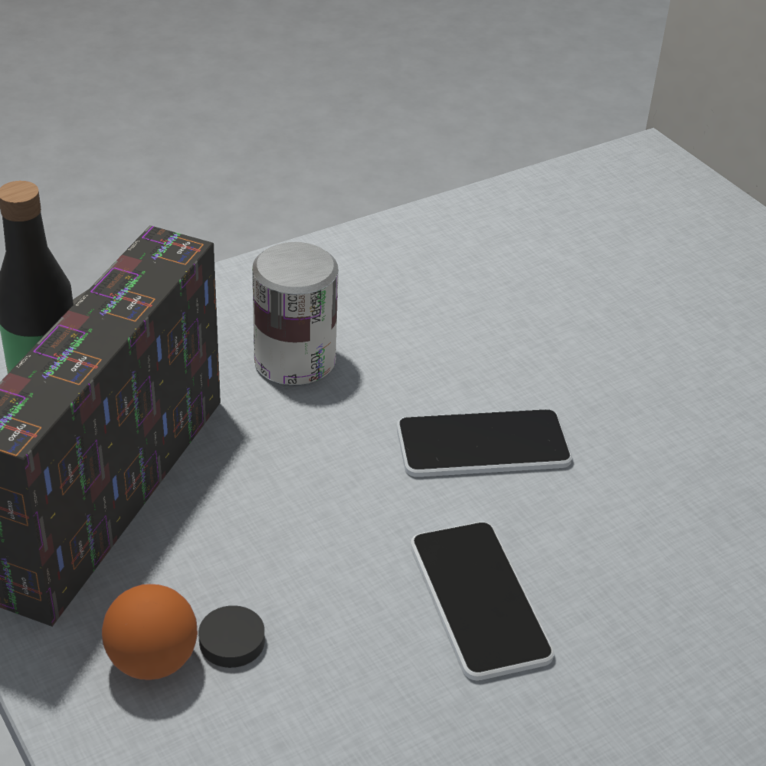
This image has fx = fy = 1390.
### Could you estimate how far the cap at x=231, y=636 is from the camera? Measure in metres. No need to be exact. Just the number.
1.01

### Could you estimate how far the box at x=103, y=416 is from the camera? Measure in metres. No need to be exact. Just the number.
1.01

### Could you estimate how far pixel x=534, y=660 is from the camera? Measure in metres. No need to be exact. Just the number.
1.01

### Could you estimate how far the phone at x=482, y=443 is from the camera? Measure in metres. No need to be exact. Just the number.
1.18

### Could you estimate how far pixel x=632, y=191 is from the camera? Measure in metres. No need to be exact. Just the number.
1.51

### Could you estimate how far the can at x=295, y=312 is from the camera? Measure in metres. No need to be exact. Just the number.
1.18

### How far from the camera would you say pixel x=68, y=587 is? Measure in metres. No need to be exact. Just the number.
1.03

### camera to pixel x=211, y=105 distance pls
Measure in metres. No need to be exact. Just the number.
3.09

